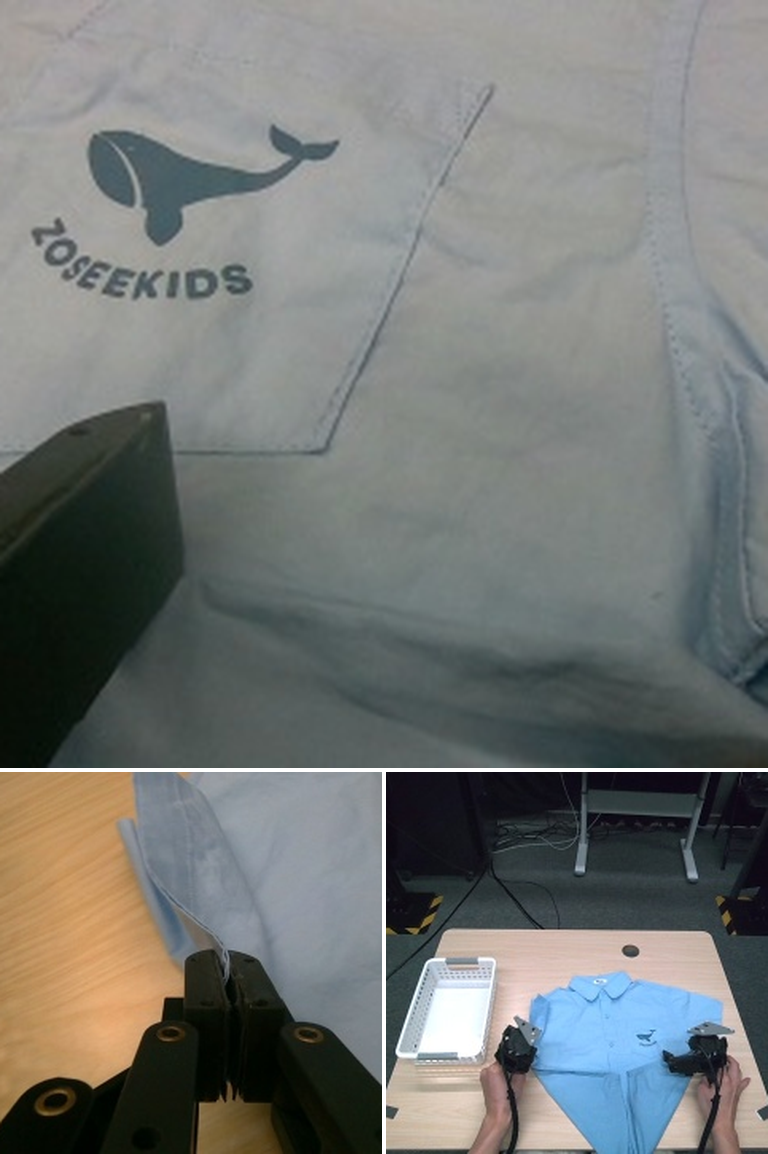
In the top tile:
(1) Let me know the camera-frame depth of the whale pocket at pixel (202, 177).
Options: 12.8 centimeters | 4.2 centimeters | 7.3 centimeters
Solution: 12.8 centimeters
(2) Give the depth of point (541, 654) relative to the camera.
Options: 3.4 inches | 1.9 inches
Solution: 3.4 inches
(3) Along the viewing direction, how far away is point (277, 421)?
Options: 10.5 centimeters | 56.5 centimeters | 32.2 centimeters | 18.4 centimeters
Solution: 10.5 centimeters
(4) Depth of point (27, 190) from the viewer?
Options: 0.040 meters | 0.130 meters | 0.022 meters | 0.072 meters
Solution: 0.130 meters
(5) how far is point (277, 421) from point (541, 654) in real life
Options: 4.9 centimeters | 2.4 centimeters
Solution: 4.9 centimeters
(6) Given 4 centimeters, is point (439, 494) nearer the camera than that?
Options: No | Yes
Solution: No
